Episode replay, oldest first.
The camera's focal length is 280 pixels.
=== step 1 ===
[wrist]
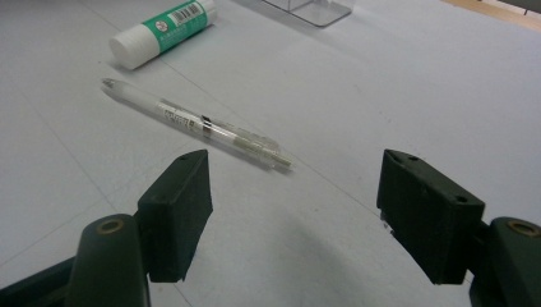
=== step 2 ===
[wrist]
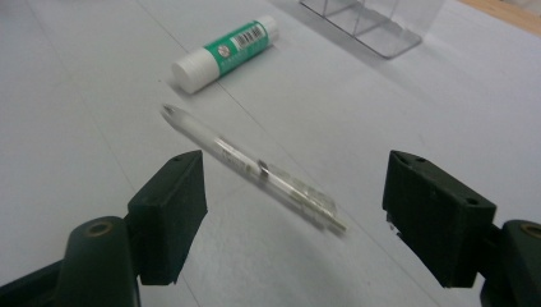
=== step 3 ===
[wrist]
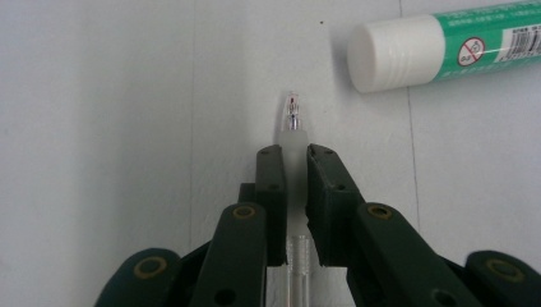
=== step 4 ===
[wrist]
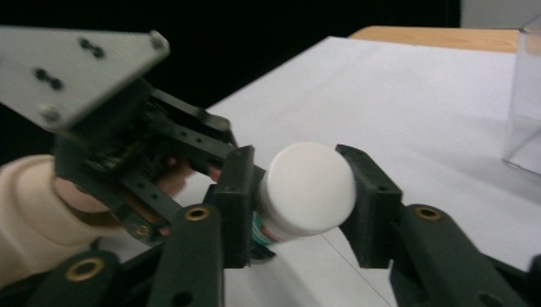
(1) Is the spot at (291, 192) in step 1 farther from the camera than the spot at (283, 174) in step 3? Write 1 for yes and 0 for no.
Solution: 1
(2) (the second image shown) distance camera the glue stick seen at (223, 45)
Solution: approximately 8.3 inches
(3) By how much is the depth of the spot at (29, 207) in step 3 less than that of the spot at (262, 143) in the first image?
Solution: 2.1 inches
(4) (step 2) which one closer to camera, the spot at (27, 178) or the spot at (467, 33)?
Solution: the spot at (27, 178)
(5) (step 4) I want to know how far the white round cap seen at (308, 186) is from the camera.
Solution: approximately 3.3 inches
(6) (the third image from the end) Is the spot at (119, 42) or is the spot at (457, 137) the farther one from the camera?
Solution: the spot at (119, 42)
